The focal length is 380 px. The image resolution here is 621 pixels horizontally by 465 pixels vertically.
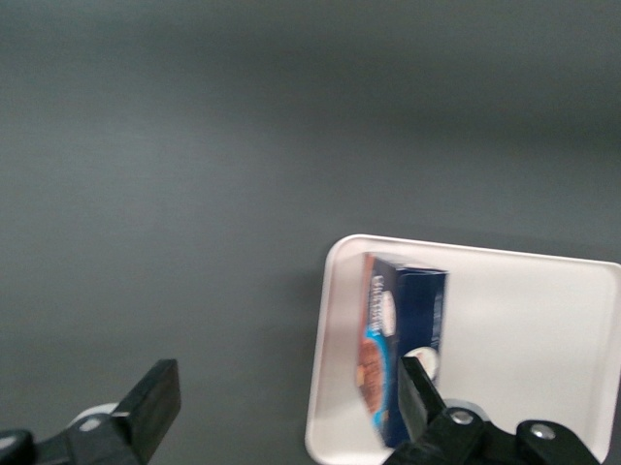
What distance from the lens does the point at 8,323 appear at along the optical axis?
38.8 cm

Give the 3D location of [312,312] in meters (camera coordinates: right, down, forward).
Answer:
(0.000, 0.085, 0.428)

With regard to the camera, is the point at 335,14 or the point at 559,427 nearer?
the point at 559,427

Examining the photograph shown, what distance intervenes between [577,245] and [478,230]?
0.13 m

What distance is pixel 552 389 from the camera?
0.47 meters

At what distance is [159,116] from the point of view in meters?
0.40

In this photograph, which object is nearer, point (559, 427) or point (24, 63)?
point (559, 427)

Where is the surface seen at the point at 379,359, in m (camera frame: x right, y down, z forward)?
(0.059, 0.109, 0.334)

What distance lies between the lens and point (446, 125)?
43.5 cm

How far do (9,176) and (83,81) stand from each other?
12.4 cm

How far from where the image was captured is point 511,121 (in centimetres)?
44.3

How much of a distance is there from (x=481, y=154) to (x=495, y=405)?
30.5 centimetres

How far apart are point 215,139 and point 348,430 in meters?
0.36

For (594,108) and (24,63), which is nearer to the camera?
(24,63)

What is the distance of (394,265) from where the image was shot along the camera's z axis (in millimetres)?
319

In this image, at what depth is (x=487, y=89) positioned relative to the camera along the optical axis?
43.7cm

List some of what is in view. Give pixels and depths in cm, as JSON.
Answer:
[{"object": "tray", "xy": [524, 329], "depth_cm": 45.9}]

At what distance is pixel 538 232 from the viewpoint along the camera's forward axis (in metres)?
0.46
